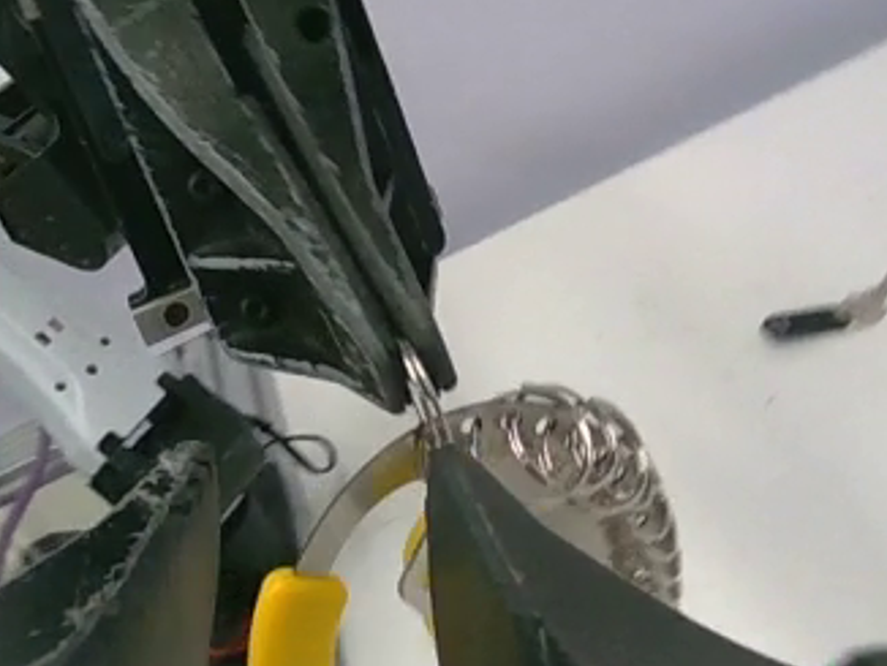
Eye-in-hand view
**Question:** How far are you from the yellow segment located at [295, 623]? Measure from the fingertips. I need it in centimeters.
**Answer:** 6.6 centimeters

